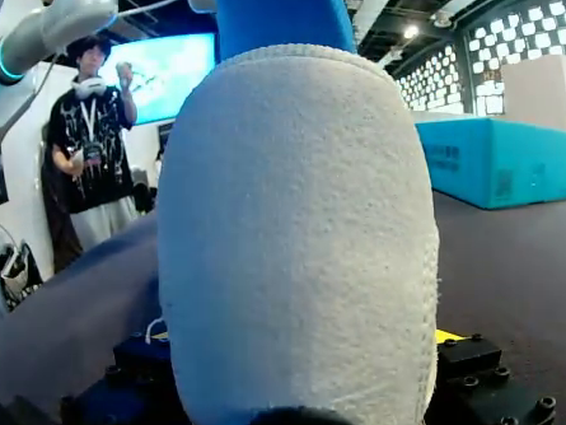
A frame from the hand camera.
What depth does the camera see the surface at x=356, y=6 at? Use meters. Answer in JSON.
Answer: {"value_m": 4.014}
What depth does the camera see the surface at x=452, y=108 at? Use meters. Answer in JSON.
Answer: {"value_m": 5.063}
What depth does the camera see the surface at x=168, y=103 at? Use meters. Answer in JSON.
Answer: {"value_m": 1.657}
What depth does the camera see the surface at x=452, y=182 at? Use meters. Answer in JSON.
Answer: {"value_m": 0.408}
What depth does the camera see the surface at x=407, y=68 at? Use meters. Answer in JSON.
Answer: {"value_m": 5.908}
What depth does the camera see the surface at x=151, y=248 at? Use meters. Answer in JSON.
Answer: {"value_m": 0.340}
